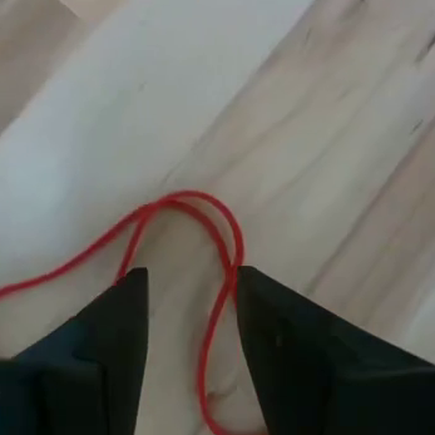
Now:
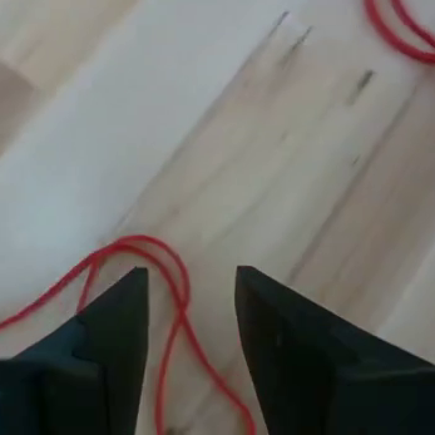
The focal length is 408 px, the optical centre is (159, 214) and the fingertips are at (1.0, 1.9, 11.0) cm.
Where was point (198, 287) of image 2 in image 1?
[252, 248]
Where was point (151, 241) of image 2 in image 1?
[202, 197]
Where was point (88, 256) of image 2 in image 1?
[133, 211]
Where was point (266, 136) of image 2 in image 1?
[329, 90]
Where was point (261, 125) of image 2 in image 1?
[324, 79]
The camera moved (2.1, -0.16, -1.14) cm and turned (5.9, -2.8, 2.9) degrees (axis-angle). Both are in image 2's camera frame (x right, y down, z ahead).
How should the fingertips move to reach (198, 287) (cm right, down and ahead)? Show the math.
Same point in image 1: (252, 248)
Lens distortion: small
Without the rotation = (252, 248) rotated by (-5.9, 2.8, -2.9) degrees = (277, 286)
Parallax in x = 277 − 198 = 79 px
Pixels from centre = 277 − 159 = 118 px
Depth = (focal length × move right − pixels from centre × move ahead) ÷ parallax = (408 × 2.1 − 118 × (-1.14)) ÷ 79 = (856.8 − (-134.52)) ÷ 79 = 991.32 ÷ 79 = 12.5 cm
Right of the camera = (x − centre x) × depth ÷ focal length = (198 − 159) × 12.5 ÷ 408 = 1.2 cm
Down from the camera = (y − centre y) × depth ÷ focal length = (287 − 214) × 12.5 ÷ 408 = 2.2 cm
From the fingertips = (right, down, depth) − fingertips = (1.2, 2.2, 12.5) − (1.0, 1.9, 11.0) = (0.2, 0.3, 1.5) cm
Between the fingers? maybe
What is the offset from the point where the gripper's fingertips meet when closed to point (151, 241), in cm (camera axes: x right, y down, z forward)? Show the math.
Same point in image 1: (202, 197)
Lens distortion: small
Without the rotation = (202, 197) rotated by (-5.9, 2.8, -2.9) degrees = (222, 236)
Parallax in x = 222 − 151 = 71 px
Pixels from centre = 222 − 159 = 63 px
Depth = (focal length × move right − pixels from centre × move ahead) ÷ parallax = (408 × 2.1 − 63 × (-1.14)) ÷ 71 = (856.8 − (-71.82)) ÷ 71 = 928.62 ÷ 71 = 13.1 cm
Right of the camera = (x − centre x) × depth ÷ focal length = (151 − 159) × 13.1 ÷ 408 = -0.3 cm
Down from the camera = (y − centre y) × depth ÷ focal length = (241 − 214) × 13.1 ÷ 408 = 0.9 cm
From the fingertips = (right, down, depth) − fingertips = (-0.3, 0.9, 13.1) − (1.0, 1.9, 11.0) = (-1.3, -1.0, 2.1) cm
Between the fingers? no
